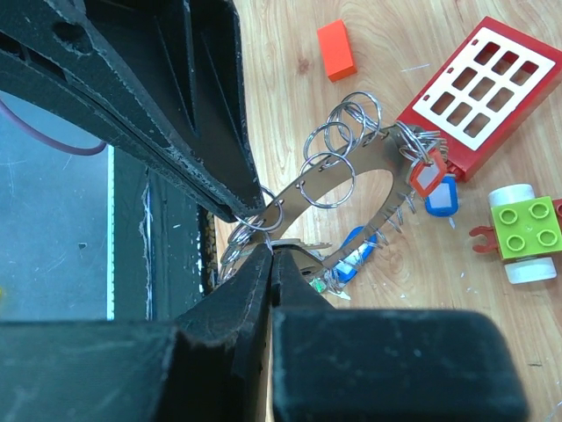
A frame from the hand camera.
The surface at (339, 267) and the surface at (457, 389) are 278 mm apart.
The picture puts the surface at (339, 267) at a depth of 304 mm.
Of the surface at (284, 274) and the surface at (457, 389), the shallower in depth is the surface at (457, 389).
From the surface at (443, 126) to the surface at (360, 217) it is 95 mm.
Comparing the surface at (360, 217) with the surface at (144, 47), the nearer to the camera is the surface at (144, 47).
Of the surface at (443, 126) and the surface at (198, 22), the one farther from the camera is the surface at (443, 126).
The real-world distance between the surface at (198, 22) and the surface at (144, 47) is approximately 28 mm.
